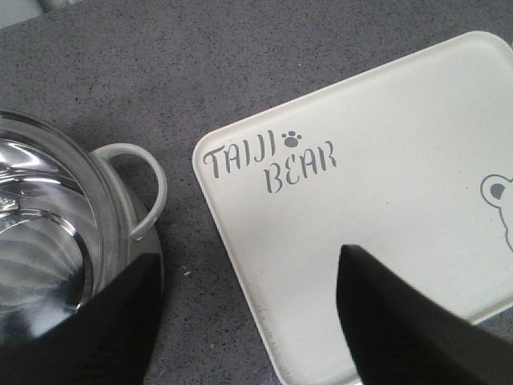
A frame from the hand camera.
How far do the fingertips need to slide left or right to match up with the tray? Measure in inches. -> 5.9 inches to the right
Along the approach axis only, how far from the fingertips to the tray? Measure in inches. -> 11.0 inches
